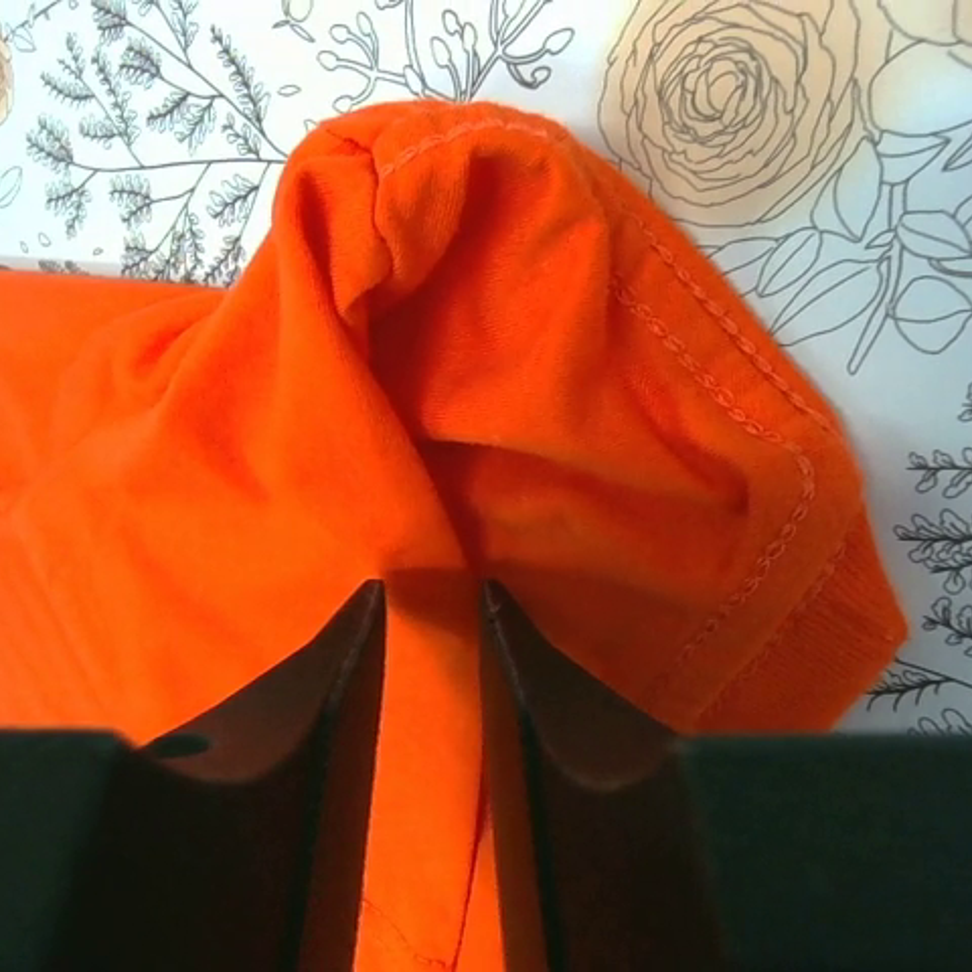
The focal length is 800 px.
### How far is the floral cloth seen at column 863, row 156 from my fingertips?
Looks like 3.8 inches.

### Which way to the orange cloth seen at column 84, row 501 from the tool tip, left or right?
Left, no doubt.

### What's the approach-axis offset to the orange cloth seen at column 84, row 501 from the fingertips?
2.4 inches or so.

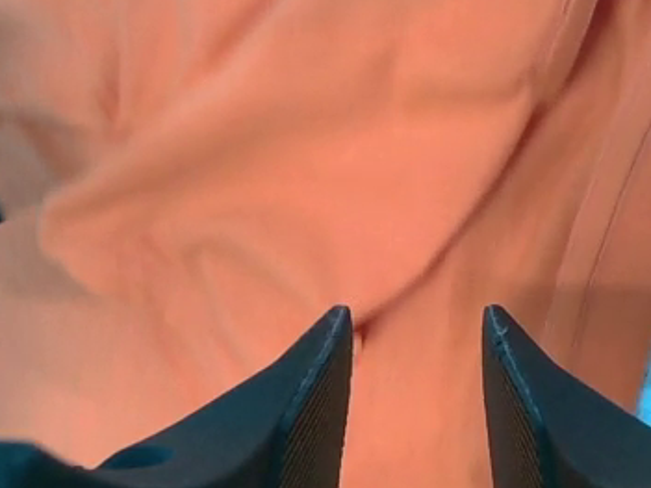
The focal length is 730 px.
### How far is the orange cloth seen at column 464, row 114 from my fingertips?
Looks like 2.7 inches.

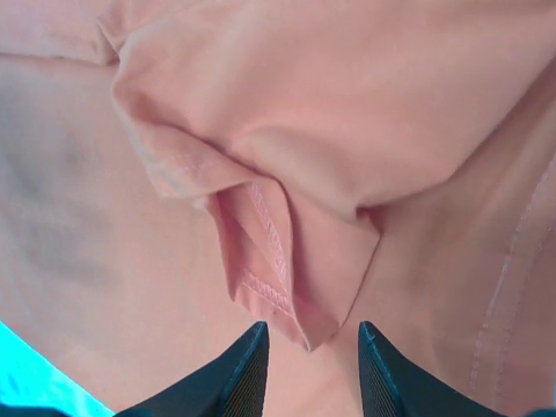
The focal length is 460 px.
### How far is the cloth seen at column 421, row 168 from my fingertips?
Looks like 2.6 inches.

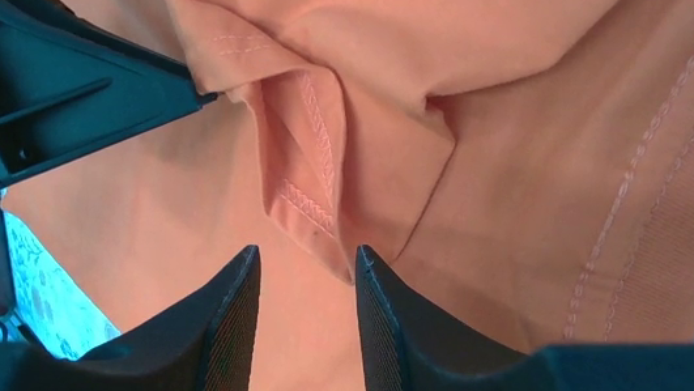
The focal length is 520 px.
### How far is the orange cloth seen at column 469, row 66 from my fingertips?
Looks like 2.8 inches.

